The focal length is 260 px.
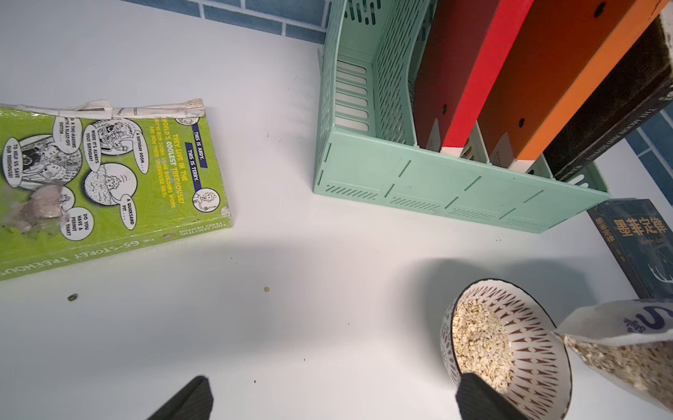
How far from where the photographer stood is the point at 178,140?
0.248 m

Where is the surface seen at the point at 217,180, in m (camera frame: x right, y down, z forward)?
(-0.112, -0.025, 0.243)

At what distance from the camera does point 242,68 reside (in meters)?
0.363

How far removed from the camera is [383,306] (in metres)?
0.252

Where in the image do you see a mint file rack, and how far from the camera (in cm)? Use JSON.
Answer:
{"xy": [432, 185], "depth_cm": 27.9}

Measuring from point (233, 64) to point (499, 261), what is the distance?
0.423 m

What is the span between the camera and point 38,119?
0.218 meters

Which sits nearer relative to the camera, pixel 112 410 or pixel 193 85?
pixel 112 410

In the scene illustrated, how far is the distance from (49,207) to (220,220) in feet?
0.384

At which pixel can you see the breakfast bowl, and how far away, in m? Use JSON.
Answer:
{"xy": [532, 344], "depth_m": 0.225}

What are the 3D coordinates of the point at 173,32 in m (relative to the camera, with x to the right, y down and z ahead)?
(-0.218, -0.220, 0.363)

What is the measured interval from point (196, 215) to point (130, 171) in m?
0.064

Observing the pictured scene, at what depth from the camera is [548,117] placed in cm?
22.7

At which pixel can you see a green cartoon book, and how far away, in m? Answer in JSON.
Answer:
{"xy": [95, 185], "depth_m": 0.210}

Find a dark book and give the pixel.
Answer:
(651,245)

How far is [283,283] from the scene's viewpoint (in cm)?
23.9

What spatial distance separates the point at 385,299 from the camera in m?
0.256

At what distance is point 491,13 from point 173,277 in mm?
293

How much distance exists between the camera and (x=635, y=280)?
0.349 m

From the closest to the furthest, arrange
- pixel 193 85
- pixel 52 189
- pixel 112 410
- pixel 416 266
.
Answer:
pixel 112 410 → pixel 52 189 → pixel 416 266 → pixel 193 85

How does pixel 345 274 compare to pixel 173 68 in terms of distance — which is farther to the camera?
pixel 173 68
